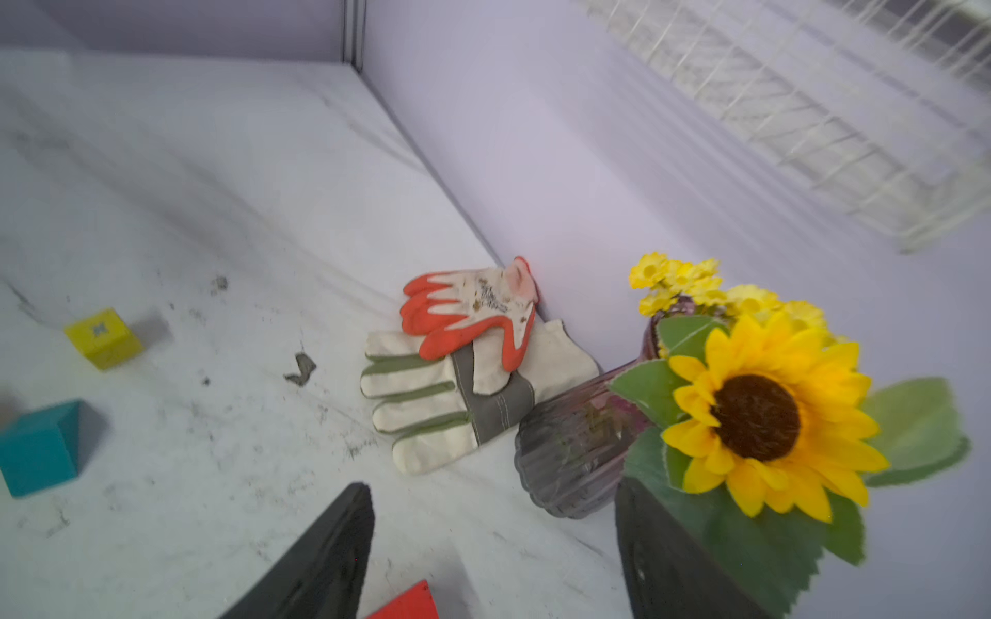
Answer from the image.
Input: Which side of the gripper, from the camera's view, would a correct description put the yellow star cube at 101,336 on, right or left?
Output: Left
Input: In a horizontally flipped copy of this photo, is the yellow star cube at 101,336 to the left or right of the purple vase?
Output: Right
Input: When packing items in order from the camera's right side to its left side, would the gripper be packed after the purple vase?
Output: Yes
